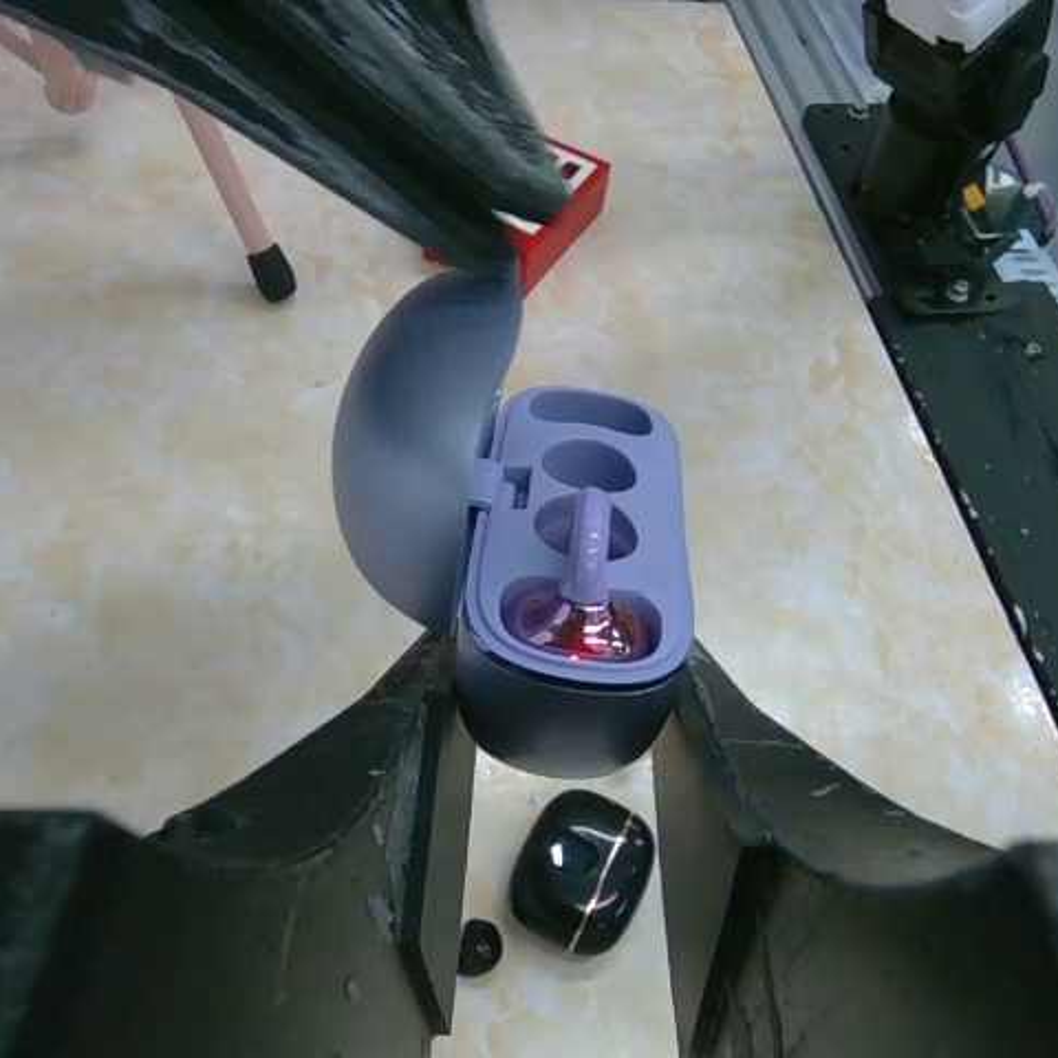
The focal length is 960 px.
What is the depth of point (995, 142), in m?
0.509
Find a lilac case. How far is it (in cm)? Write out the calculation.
Pixel: (463, 472)
Opposite edges: (390, 314), (665, 718)
Apparent size = sqrt((665 - 390)^2 + (718 - 314)^2) = 489 px
Real size: about 5.9 cm
Depth = focal length * real size / apparent size = 960 * 5.9 / 489 = 11.6 cm
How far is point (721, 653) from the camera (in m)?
0.406
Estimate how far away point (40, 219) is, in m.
0.509
